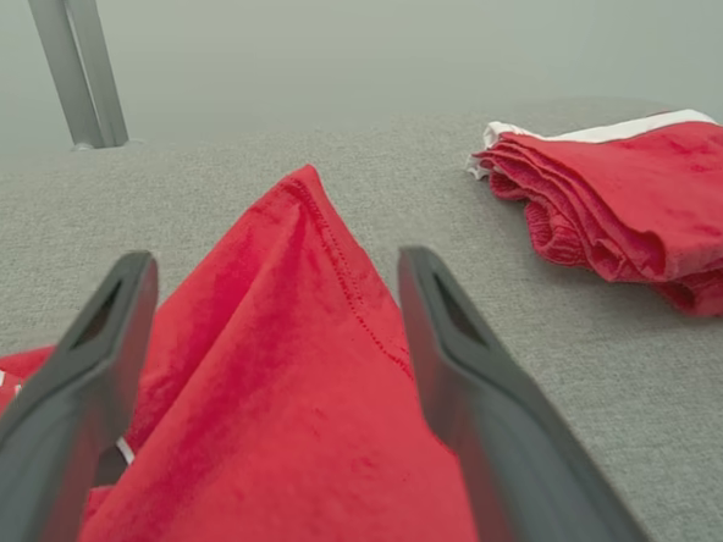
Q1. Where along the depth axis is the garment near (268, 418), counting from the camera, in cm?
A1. 21.2 centimetres

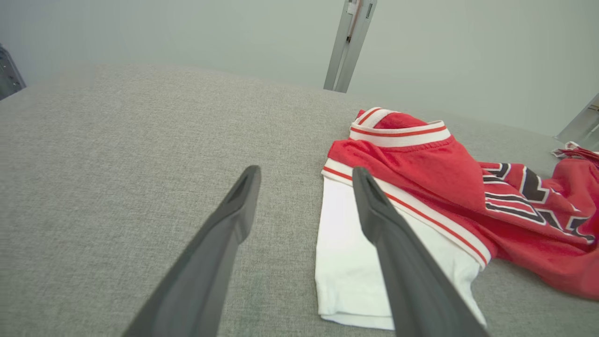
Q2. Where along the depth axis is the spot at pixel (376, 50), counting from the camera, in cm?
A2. 66.8 centimetres

